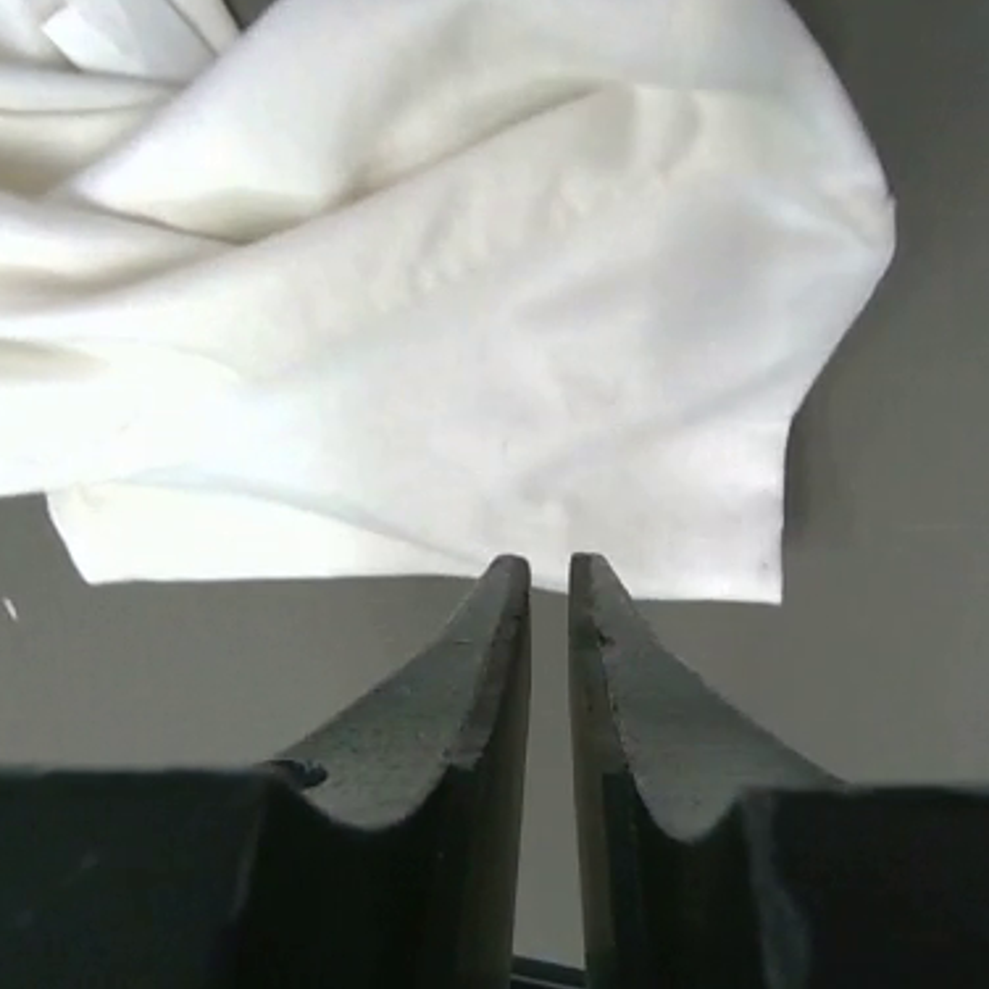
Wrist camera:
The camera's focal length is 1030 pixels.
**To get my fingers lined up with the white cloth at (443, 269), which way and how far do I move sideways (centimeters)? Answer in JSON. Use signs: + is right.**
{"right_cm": -2.1}

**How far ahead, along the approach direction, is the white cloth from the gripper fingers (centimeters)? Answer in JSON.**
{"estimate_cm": 7.1}

